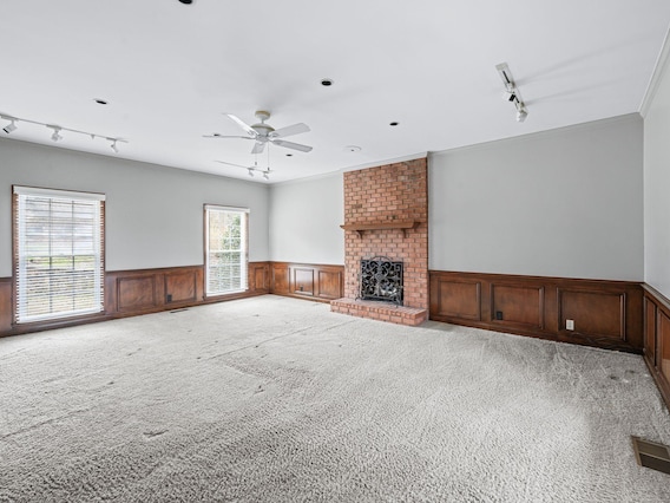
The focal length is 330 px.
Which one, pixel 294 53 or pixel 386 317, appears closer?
pixel 294 53

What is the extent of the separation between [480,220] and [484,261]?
2.02ft

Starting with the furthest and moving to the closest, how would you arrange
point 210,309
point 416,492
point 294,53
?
point 210,309 → point 294,53 → point 416,492

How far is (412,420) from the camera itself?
243cm

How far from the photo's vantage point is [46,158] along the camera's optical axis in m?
5.17

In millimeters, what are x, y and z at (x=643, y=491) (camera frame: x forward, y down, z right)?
(1672, 1260, 1622)

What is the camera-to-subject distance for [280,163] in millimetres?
6129

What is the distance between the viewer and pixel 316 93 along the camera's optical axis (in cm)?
327

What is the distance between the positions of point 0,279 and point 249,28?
16.7ft

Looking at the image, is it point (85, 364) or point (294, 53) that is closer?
point (294, 53)

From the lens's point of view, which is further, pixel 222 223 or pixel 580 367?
pixel 222 223

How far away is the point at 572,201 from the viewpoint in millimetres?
4072

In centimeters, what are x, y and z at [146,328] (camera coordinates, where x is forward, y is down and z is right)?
(517, 116, -282)

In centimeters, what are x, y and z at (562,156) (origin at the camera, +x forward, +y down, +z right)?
(415, -122, 293)

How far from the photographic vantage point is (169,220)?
649 cm

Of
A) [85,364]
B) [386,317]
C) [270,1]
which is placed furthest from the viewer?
[386,317]

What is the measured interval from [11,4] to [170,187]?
15.0 feet

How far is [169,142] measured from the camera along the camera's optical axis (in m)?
4.91

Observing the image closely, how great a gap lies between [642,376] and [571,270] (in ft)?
4.67

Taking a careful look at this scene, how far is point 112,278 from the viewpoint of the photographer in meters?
5.78

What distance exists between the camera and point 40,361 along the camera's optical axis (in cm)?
384

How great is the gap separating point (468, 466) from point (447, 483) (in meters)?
0.21

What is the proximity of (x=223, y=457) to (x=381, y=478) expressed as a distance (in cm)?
97
